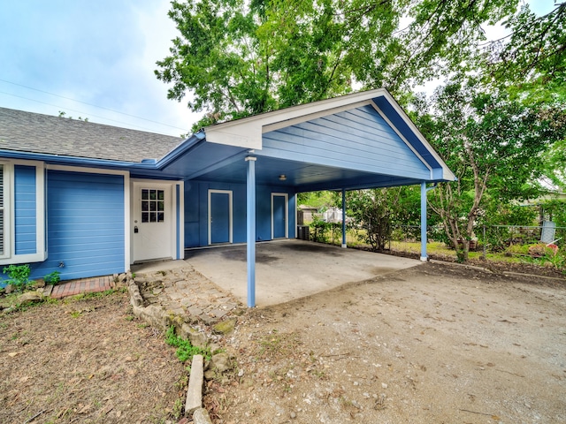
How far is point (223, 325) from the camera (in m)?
2.820
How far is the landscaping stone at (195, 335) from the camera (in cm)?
251.6
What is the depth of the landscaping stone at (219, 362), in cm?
215.0
